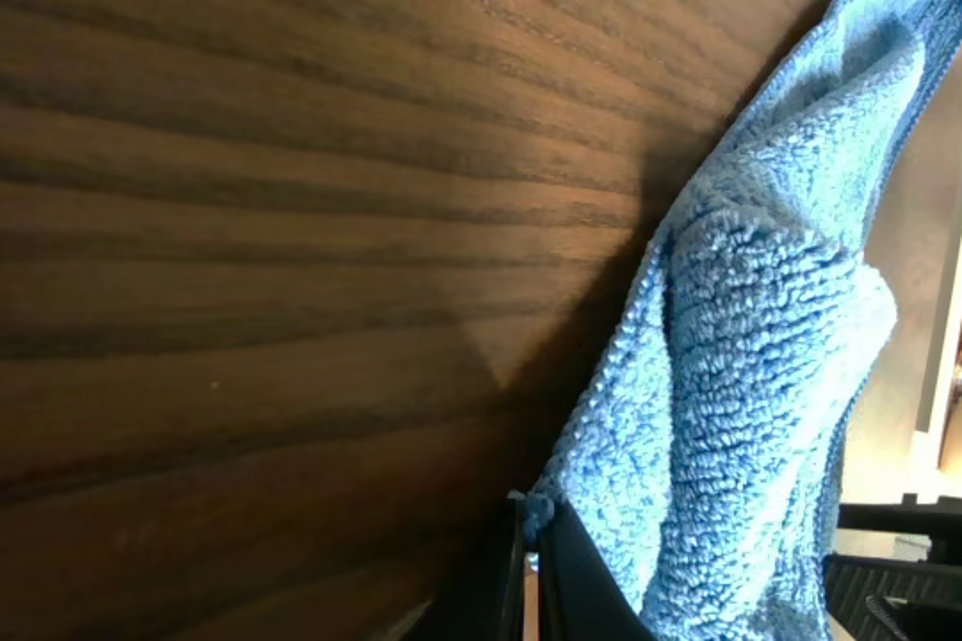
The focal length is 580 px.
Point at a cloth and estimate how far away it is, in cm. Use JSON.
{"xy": [693, 465], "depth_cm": 10.9}
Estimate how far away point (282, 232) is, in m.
0.061
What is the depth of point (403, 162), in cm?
7.2
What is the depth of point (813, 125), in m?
0.128
